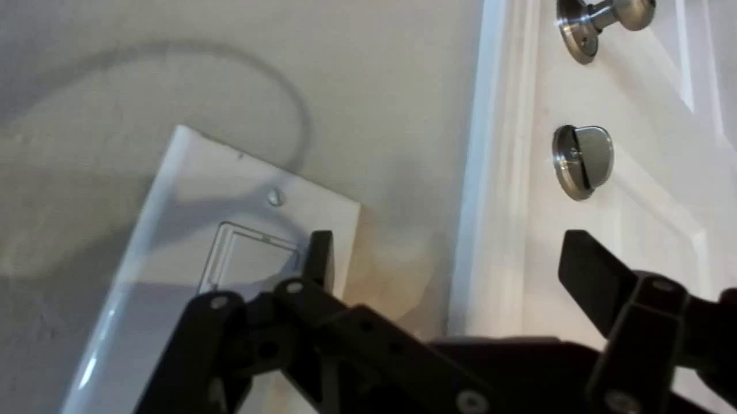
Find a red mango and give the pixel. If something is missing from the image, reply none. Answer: none
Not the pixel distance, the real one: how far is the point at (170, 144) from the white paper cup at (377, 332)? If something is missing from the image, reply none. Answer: none
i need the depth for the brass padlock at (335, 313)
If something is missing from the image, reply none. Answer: none
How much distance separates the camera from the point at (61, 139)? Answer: Approximately 125 millimetres
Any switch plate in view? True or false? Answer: True
